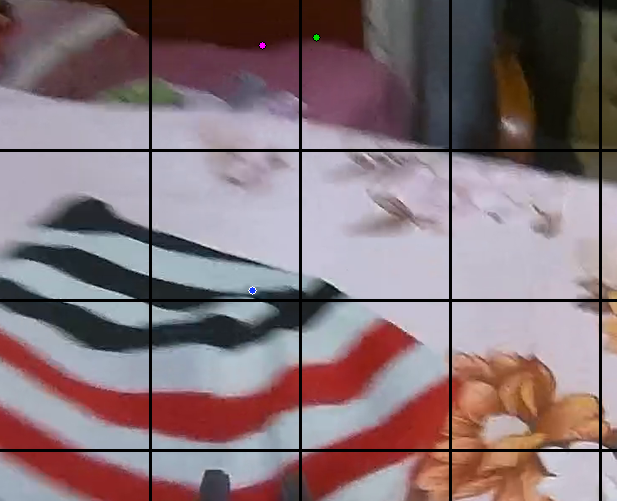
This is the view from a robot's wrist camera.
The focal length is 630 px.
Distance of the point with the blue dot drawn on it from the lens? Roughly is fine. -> I'd say 30 centimeters.
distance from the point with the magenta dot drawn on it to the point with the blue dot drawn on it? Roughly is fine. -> Estimated: 155 centimeters.
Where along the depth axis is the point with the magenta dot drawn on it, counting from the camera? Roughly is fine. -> Estimated at 172 centimeters.
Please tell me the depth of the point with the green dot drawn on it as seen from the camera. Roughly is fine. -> I'd estimate 165 centimeters.
